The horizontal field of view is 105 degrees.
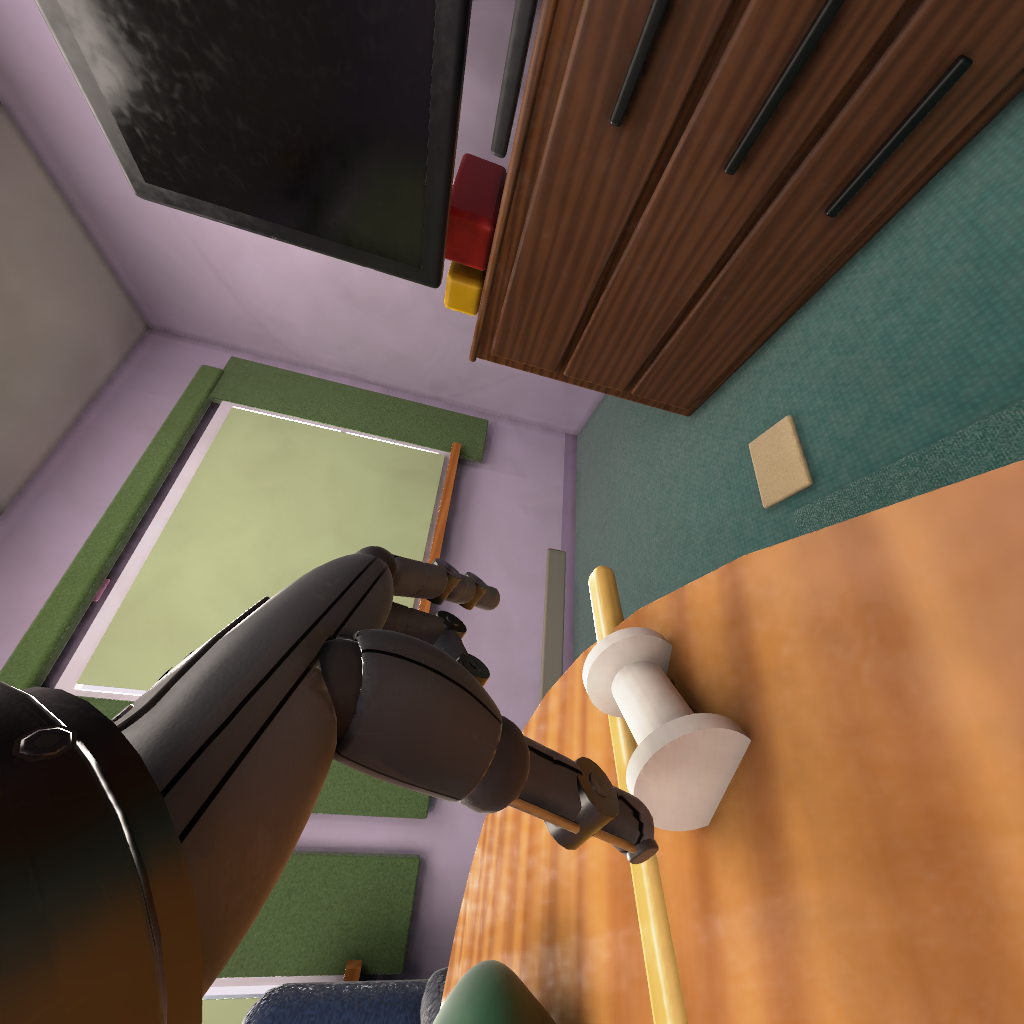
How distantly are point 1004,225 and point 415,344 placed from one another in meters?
2.13

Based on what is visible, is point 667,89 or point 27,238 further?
point 27,238

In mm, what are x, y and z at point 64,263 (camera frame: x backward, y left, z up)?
(-1748, 2020, 1121)

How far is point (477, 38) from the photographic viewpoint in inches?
46.58

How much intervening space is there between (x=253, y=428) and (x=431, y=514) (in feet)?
3.48

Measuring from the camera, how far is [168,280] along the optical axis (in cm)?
199.7

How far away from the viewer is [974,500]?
84mm

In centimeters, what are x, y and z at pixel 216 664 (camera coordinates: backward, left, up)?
(-6.1, 4.7, -2.4)

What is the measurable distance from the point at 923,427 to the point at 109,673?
2.60 meters

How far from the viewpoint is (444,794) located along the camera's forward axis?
76 mm

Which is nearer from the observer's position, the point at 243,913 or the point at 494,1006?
the point at 243,913

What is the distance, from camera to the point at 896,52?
2.141 feet

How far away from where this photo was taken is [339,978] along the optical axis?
1335 millimetres

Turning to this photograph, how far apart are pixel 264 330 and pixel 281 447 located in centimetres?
72.6

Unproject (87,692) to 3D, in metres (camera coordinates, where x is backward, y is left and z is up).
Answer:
(-1.483, 1.626, -0.691)

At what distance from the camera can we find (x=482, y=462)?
2477 mm

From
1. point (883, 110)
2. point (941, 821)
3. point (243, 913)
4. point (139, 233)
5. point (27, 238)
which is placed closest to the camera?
point (243, 913)

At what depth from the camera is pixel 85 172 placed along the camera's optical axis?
1.60m

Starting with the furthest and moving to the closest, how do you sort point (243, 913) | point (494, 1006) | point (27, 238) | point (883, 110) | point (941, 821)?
point (27, 238) > point (883, 110) > point (494, 1006) > point (941, 821) > point (243, 913)

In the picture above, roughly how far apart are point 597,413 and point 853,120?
174.6 cm

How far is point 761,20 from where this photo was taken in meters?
0.64

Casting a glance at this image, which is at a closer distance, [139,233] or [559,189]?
[559,189]

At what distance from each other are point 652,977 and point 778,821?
0.09 m
